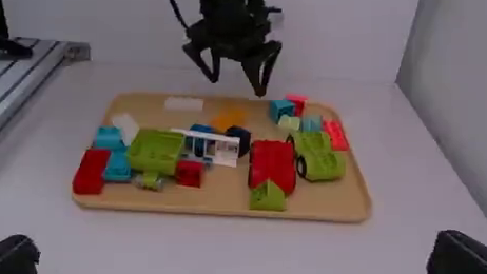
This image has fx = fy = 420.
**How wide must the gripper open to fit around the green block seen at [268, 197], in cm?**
4.0 cm.

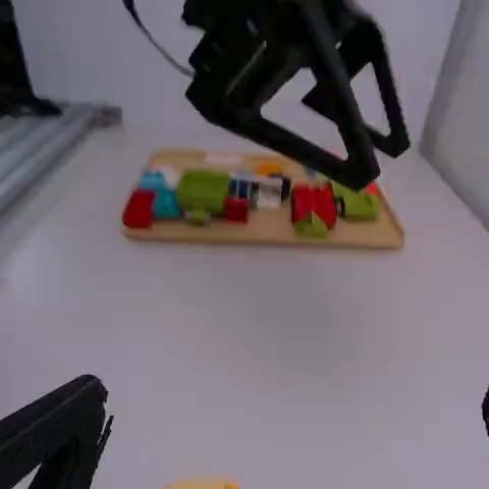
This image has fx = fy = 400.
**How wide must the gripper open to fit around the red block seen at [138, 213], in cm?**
3.3 cm.

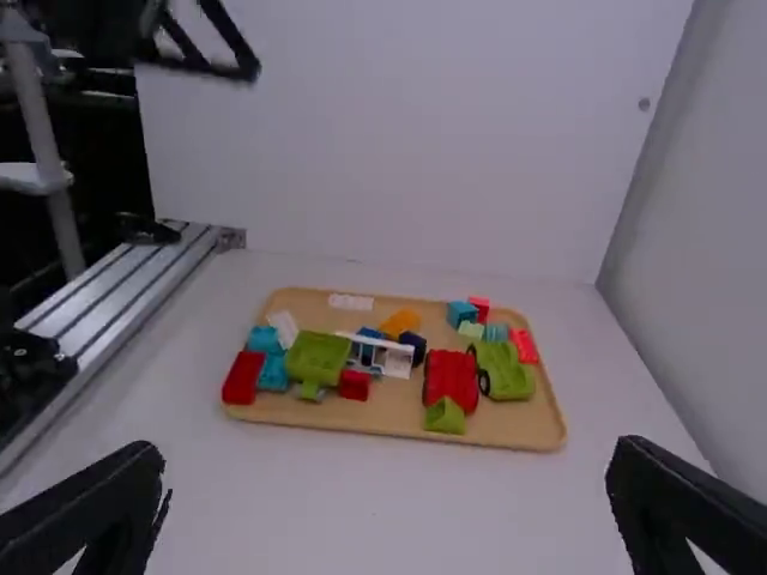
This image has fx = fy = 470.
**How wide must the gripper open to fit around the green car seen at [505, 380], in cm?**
6.9 cm.

